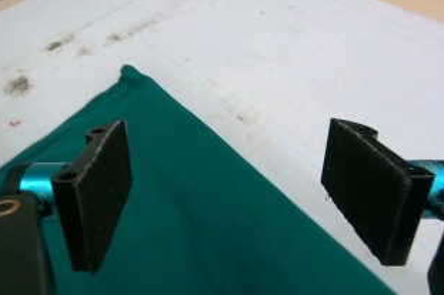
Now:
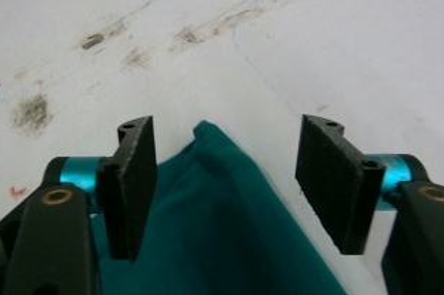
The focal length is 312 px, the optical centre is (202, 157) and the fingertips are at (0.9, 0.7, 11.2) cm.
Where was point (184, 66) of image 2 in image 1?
[114, 51]
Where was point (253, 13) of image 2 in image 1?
[151, 23]
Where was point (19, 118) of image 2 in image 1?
[8, 90]
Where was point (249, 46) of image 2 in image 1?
[150, 38]
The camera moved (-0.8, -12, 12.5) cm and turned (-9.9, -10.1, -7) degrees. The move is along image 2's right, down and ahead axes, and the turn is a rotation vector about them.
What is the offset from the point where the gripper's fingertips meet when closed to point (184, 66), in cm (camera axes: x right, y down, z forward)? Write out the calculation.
Same point in image 1: (114, 51)
Lens distortion: small
With the camera's turn undone = (114, 51) rotated by (9.9, 10.1, 7) degrees = (184, -16)
Disparity in y = -16 - 66 = -82 px
Pixels from centre = -16 - 157 = -173 px
Depth = (focal length · move down - pixels from centre · move ahead) / disparity = (312 · (-12) - (-173) · 12.5) / (-82) = (-3744 - (-2162.5)) / (-82) = -1581.5 / (-82) = 19.3 cm
Right of the camera = (x - centre x) · depth / focal length = (184 - 202) · 19.3 / 312 = -1.1 cm
Down from the camera = (y - centre y) · depth / focal length = (66 - 157) · 19.3 / 312 = -5.6 cm
Offset = (right, down, depth) - fingertips = (-1.1, -5.6, 19.3) - (0.9, 0.7, 11.2) = (-2.0, -6.3, 8.1) cm
Between the fingers? no
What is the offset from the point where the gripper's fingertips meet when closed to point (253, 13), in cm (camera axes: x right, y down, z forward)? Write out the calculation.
Same point in image 1: (151, 23)
Lens distortion: small
With the camera's turn undone = (151, 23) rotated by (9.9, 10.1, 7) degrees = (226, -47)
Disparity in y = -47 - 13 = -60 px
Pixels from centre = -47 - 157 = -204 px
Depth = (focal length · move down - pixels from centre · move ahead) / disparity = (312 · (-12) - (-204) · 12.5) / (-60) = (-3744 - (-2550)) / (-60) = -1194 / (-60) = 19.9 cm
Right of the camera = (x - centre x) · depth / focal length = (253 - 202) · 19.9 / 312 = 3.3 cm
Down from the camera = (y - centre y) · depth / focal length = (13 - 157) · 19.9 / 312 = -9.2 cm
Offset = (right, down, depth) - fingertips = (3.3, -9.2, 19.9) - (0.9, 0.7, 11.2) = (2.4, -9.9, 8.7) cm
Between the fingers? no
